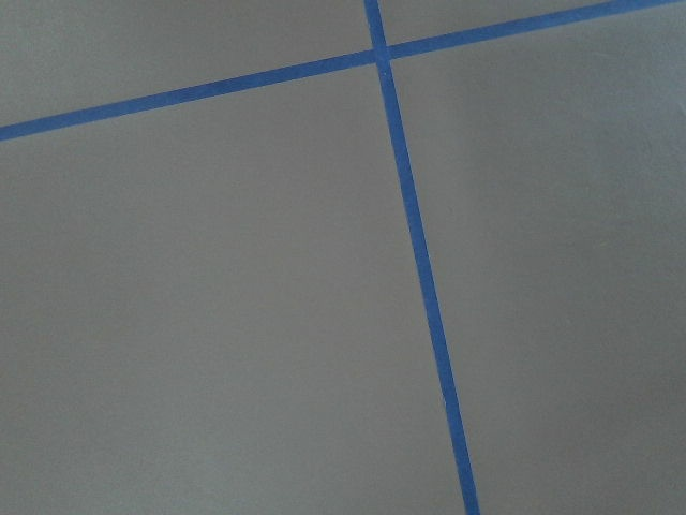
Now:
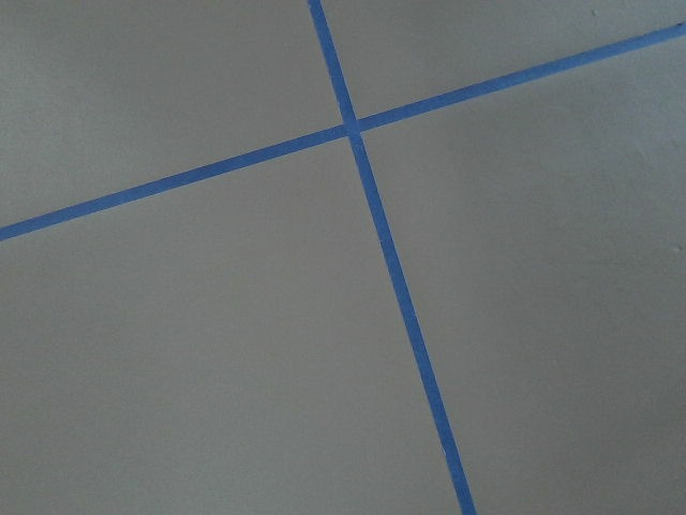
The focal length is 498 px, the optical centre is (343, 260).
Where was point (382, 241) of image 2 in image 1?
[401, 180]
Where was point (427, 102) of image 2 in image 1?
[464, 34]
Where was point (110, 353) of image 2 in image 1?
[104, 273]
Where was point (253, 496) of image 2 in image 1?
[244, 431]
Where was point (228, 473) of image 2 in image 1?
[220, 406]
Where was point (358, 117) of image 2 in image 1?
[389, 43]
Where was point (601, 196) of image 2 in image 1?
[637, 154]
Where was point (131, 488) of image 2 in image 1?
[117, 413]
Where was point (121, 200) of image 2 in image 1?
[125, 110]
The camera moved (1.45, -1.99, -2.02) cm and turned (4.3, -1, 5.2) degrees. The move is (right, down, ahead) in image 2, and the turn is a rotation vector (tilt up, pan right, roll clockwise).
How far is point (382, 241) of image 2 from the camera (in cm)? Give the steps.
Same point in image 1: (401, 180)
Lens distortion: small
Without the rotation = (401, 180) rotated by (-4.3, 1, -5.2) degrees = (403, 213)
Parallax in y = 213 - 241 = -28 px
Pixels from centre = 213 - 260 = -47 px
Depth = (focal length · move down - pixels from centre · move ahead) / parallax = (498 · (-1.99) - (-47) · (-2.02)) / (-28) = (-991.02 - 94.94) / (-28) = -1085.96 / (-28) = 38.8 cm
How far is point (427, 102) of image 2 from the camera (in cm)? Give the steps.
Same point in image 1: (464, 34)
Lens distortion: small
Without the rotation = (464, 34) rotated by (-4.3, 1, -5.2) degrees = (451, 67)
Parallax in y = 67 - 102 = -35 px
Pixels from centre = 67 - 260 = -193 px
Depth = (focal length · move down - pixels from centre · move ahead) / parallax = (498 · (-1.99) - (-193) · (-2.02)) / (-35) = (-991.02 - 389.86) / (-35) = -1380.88 / (-35) = 39.5 cm
